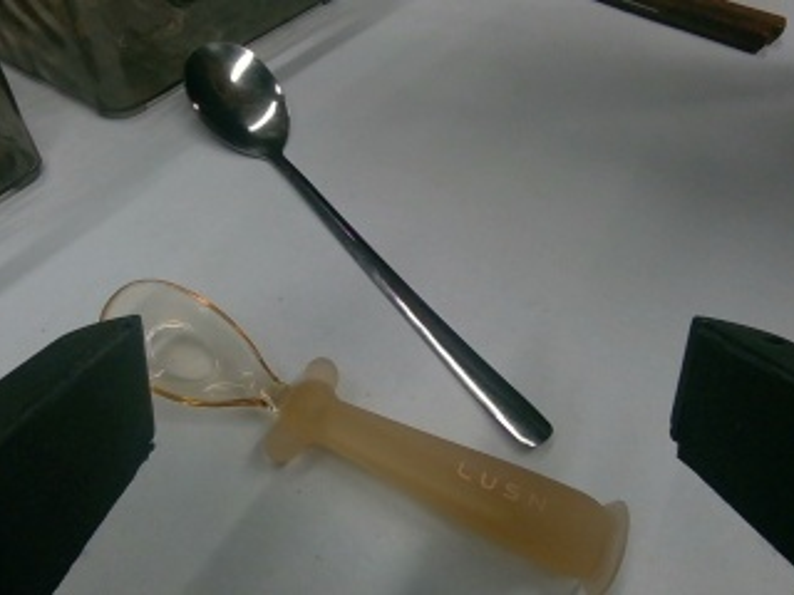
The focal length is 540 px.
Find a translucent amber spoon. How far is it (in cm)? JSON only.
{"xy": [514, 504], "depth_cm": 11.2}
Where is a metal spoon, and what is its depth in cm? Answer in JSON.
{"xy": [236, 95], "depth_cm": 19.6}
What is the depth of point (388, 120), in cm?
22.1
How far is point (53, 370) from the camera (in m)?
0.069
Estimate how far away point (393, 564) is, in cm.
11.7
